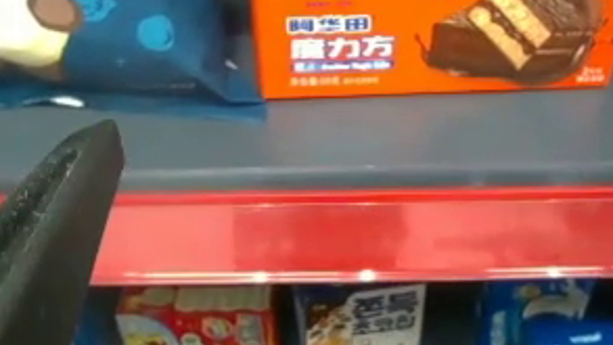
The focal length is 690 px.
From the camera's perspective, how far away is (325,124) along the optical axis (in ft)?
1.06

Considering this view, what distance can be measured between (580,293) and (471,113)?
33.7 cm

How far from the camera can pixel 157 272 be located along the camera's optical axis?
30.2 centimetres

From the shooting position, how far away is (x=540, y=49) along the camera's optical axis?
32.7 centimetres

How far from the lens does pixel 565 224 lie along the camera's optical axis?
296 mm

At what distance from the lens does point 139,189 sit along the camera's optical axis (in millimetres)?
297

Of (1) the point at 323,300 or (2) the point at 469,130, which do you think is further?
(1) the point at 323,300

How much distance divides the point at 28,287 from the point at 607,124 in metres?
0.29

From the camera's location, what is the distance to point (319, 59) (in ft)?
1.06

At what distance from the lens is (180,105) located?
0.33 meters

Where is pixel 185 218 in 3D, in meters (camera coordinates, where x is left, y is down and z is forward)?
(0.050, 0.019, 0.294)

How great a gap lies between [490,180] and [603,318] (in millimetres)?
338

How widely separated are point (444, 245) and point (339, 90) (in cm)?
9.1

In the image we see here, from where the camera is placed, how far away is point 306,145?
1.020 feet

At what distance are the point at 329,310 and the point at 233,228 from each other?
267 millimetres

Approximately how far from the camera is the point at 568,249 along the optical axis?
0.30 m

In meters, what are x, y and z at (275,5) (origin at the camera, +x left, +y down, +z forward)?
(0.013, -0.073, 0.305)

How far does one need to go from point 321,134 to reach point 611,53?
147 millimetres

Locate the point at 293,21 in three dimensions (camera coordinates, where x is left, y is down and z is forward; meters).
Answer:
(0.005, -0.067, 0.311)

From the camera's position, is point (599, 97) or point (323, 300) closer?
point (599, 97)

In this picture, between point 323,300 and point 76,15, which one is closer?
point 76,15
